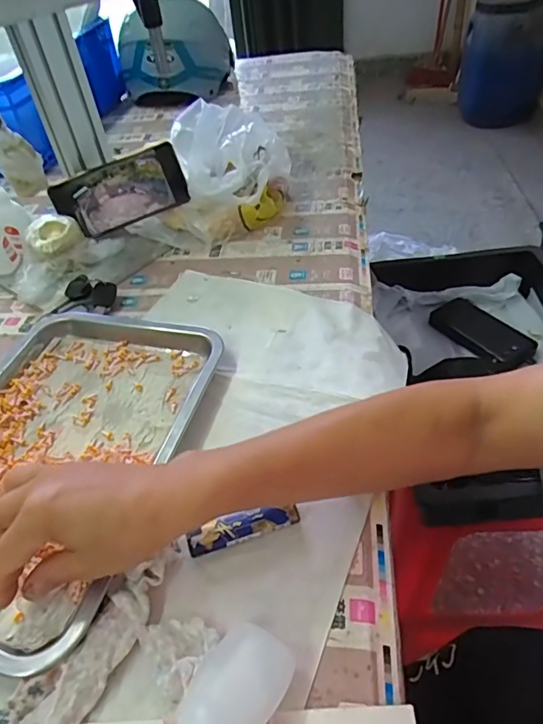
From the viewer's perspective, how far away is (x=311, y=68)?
1095 mm

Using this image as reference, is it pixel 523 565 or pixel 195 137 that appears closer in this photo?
pixel 195 137

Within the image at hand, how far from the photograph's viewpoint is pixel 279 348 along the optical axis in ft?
1.632

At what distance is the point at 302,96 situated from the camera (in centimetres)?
99.8

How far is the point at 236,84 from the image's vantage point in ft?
3.608

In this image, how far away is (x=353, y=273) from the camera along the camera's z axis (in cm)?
57.6

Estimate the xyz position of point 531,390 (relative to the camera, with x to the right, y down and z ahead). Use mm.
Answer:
(158, 17, 309)

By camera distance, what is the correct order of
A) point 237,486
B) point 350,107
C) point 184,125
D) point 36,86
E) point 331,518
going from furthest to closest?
point 350,107 → point 184,125 → point 36,86 → point 331,518 → point 237,486

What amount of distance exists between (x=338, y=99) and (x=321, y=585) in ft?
2.960

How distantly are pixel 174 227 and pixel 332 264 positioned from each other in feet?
0.703

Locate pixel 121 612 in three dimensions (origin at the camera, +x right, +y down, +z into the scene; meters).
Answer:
(-0.096, 0.160, 0.325)

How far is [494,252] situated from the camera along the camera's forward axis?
2.654ft

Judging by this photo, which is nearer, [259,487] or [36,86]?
[259,487]

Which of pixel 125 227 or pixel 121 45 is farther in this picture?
pixel 121 45

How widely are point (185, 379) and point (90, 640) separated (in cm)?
22.8

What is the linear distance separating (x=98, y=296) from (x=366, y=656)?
0.440 meters

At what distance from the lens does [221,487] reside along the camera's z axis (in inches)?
12.06

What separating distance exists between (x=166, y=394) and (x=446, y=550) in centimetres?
59.5

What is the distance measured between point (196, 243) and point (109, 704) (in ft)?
1.604

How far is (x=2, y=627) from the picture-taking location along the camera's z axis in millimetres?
332

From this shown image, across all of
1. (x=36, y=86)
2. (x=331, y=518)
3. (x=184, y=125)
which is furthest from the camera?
(x=184, y=125)

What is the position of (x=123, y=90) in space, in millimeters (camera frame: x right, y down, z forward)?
(-313, -575, 1079)

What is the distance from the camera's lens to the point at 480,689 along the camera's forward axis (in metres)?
0.365
